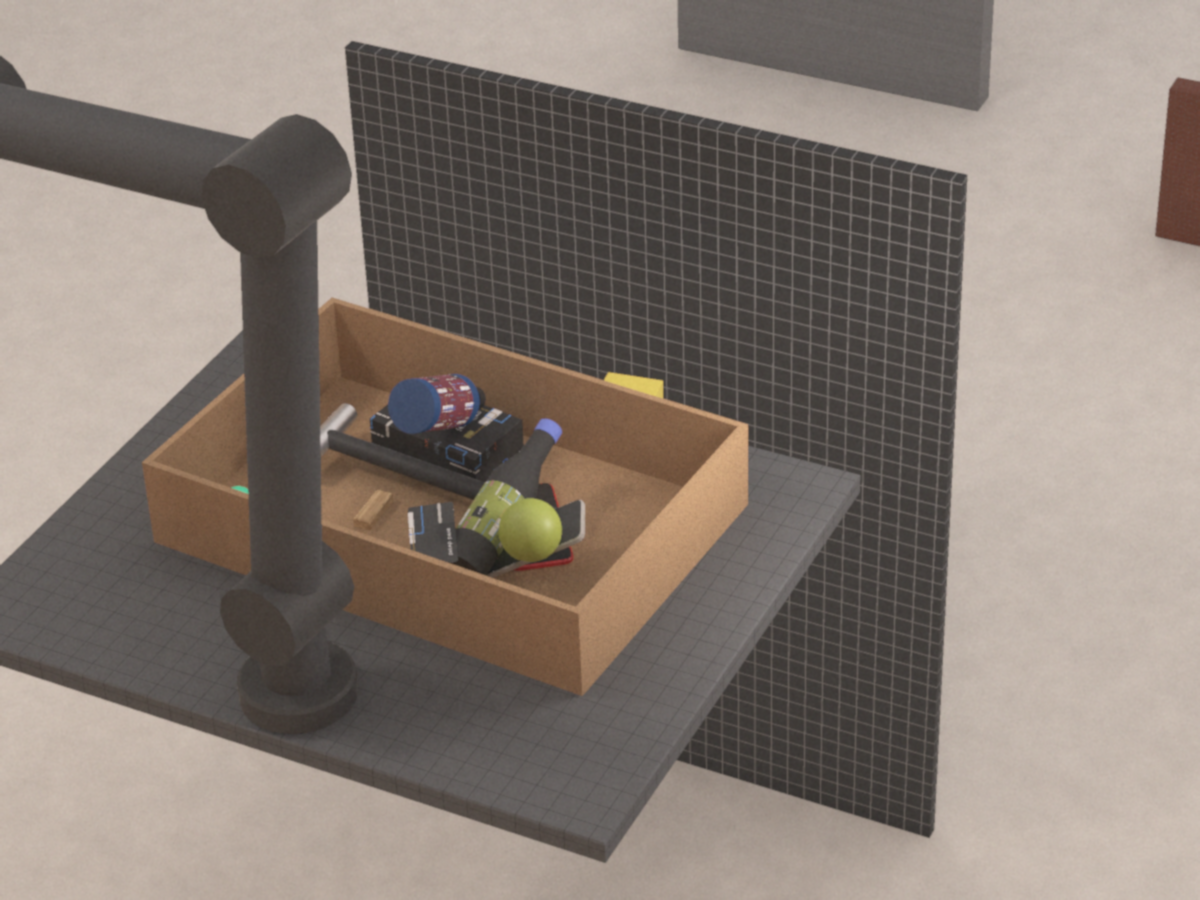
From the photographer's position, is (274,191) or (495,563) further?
(495,563)

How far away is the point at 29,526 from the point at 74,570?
154.9 cm

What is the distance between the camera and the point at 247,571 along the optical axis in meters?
3.487

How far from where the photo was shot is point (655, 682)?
331.3 cm

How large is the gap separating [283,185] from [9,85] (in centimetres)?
47.7

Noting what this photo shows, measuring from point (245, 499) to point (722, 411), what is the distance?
2.873 feet

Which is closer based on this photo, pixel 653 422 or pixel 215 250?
pixel 653 422

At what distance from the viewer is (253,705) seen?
325.4 cm

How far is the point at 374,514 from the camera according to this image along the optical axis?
3.552 meters

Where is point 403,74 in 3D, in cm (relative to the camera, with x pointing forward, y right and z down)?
(398.4, -26.7, -51.0)

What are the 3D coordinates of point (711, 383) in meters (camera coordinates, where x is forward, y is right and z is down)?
(4.041, 0.154, -0.092)

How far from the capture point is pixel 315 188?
9.365ft

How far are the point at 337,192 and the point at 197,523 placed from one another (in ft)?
2.365

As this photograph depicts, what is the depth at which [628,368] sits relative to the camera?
409.5cm

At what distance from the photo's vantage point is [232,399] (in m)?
3.598

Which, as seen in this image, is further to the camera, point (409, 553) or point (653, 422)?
point (653, 422)

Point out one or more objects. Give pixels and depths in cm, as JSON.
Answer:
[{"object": "bottle", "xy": [434, 403], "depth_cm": 349.6}]

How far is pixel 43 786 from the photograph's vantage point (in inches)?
176.80
